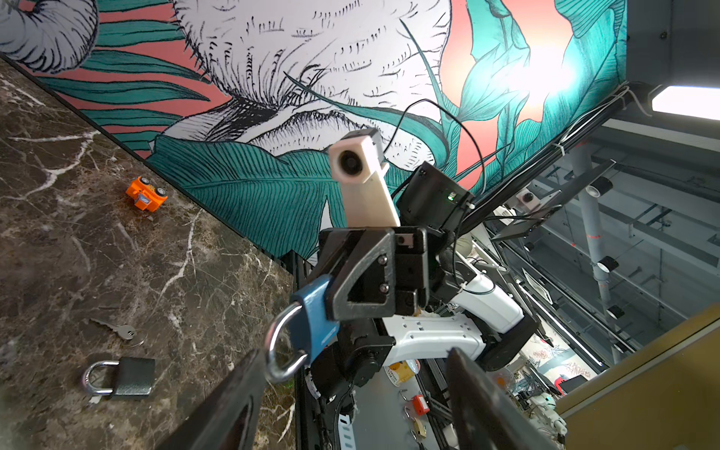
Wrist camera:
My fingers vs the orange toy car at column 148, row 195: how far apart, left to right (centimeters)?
28.4 cm to the left

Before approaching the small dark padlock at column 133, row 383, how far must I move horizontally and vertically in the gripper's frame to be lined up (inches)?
7.6 in to the left, then 5.4 in down

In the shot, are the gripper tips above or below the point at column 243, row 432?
above

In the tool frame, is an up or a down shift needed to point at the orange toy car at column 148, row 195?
down

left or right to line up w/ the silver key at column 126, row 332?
left

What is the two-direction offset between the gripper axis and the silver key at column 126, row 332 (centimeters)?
22.4 cm to the left, then 12.2 cm down

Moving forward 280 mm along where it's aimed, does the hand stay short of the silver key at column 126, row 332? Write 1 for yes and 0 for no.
0

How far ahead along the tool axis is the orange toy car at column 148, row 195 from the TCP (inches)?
10.8 in

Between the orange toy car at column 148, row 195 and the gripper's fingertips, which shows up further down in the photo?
the gripper's fingertips

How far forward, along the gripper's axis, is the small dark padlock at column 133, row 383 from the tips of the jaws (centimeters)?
8.0 cm

